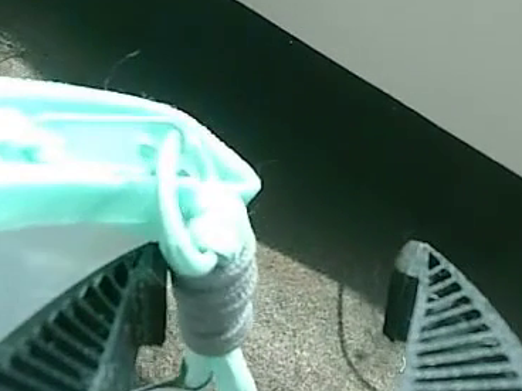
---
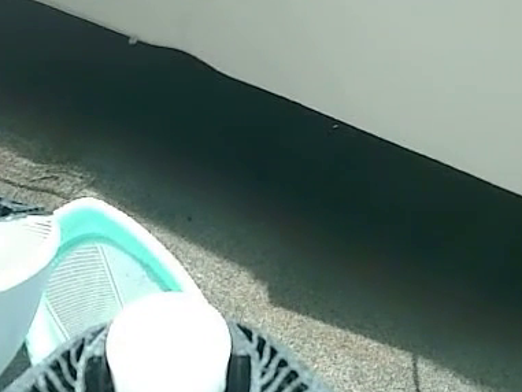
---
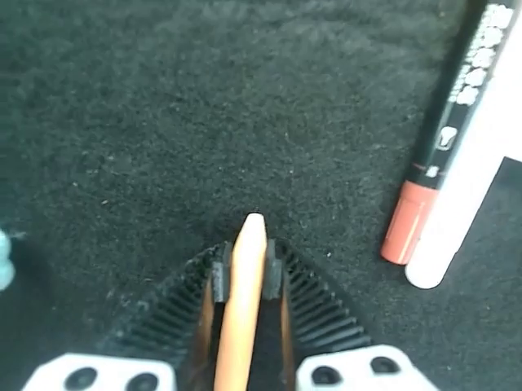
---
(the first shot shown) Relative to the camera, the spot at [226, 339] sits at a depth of 0.15 meters.
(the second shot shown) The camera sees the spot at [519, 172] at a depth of 0.42 meters.
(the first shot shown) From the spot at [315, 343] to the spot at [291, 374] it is 0.02 meters.
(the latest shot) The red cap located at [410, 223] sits 0.13 meters from the camera.
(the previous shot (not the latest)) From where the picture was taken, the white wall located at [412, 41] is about 0.39 meters away.
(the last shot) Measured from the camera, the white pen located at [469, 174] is 0.13 meters away.
